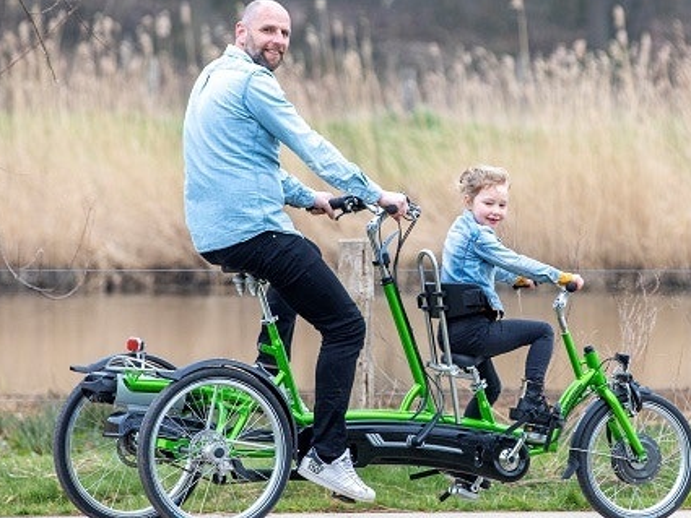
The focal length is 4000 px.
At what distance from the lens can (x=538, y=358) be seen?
46.9 feet

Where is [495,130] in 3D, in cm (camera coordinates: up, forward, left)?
(101, 3132, -117)

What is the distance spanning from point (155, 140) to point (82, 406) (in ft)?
61.2

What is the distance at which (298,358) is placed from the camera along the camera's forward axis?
2425cm

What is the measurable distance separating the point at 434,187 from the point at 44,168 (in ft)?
10.7

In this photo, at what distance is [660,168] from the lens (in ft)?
99.6

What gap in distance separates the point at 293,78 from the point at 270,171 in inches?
746

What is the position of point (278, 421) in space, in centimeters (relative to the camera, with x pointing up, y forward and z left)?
(-54, 1324, 22)

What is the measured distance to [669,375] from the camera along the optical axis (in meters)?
23.2

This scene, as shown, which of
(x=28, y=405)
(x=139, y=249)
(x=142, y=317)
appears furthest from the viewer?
(x=139, y=249)

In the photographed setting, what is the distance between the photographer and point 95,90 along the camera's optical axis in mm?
31638

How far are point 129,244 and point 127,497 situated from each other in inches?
674

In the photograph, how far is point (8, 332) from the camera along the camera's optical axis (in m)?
26.9

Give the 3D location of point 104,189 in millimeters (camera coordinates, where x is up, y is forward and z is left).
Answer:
(557, 31844, 1916)

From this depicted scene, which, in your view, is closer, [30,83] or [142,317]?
[142,317]

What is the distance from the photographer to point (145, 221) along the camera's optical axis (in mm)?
31735

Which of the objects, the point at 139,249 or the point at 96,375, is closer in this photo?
the point at 96,375

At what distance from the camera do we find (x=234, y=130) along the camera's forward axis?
1315 cm

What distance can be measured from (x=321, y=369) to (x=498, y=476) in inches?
36.0

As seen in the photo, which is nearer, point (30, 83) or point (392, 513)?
point (392, 513)

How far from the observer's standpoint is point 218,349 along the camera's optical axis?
79.8 ft

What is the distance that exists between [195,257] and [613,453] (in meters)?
17.9

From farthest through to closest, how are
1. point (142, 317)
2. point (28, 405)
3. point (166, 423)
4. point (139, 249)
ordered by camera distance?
point (139, 249) → point (142, 317) → point (28, 405) → point (166, 423)
